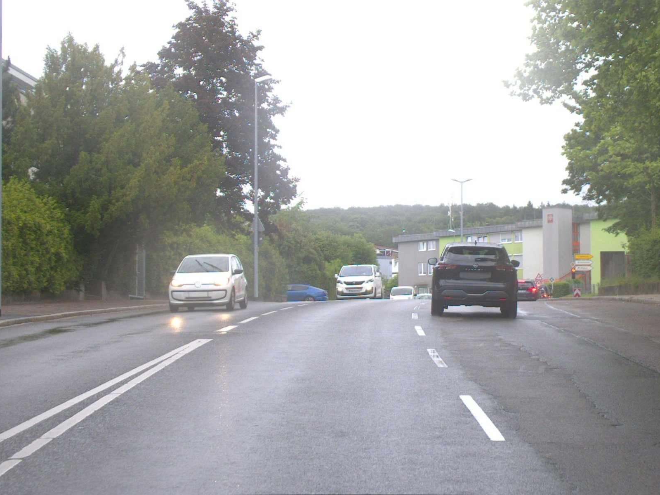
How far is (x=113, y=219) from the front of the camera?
42.8 metres

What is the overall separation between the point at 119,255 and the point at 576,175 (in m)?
21.8

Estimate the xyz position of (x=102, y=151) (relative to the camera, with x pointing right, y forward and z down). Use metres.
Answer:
(-6.95, 43.26, -2.92)

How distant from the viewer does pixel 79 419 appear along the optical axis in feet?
36.5

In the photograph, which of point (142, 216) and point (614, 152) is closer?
point (142, 216)

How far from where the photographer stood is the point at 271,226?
243ft

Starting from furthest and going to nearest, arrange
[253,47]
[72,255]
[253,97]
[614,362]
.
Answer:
[253,97] > [253,47] > [72,255] > [614,362]

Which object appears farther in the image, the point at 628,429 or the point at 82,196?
the point at 82,196

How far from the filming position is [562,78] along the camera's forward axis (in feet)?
107

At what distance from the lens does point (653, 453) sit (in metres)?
9.64

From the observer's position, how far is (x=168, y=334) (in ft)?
70.5

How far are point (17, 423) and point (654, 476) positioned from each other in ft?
16.2

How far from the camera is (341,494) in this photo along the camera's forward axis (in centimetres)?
790

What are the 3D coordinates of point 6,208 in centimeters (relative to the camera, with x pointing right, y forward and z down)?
(-821, 3593, -98)

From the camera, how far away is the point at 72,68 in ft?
150

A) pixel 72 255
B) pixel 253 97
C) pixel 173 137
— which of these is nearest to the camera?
pixel 72 255

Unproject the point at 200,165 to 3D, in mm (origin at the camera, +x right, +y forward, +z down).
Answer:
(-4196, 45848, -2650)

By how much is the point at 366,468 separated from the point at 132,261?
41.2 meters

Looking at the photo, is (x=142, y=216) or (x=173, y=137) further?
(x=142, y=216)

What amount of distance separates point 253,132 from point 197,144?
21234 mm

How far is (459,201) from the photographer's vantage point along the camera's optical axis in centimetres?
2912

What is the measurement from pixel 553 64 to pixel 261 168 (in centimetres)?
4467

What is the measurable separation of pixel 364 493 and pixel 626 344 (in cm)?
1308
